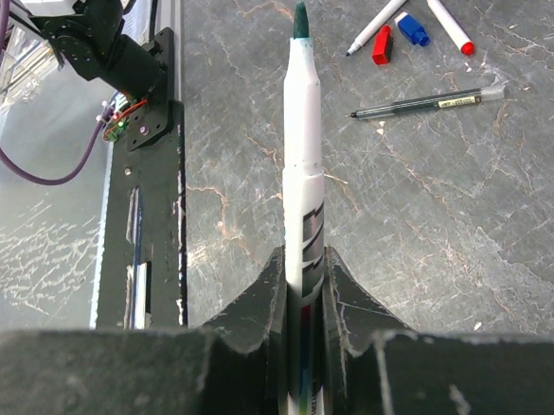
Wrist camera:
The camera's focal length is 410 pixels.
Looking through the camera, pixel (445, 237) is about 10 in away.
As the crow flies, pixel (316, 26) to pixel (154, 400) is 17 in.
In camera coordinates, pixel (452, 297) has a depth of 9 in.
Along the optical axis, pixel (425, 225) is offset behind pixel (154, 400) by 9 in.
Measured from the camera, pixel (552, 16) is 11 in away.
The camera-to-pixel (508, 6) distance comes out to 12 in.
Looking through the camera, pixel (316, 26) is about 16 in away.
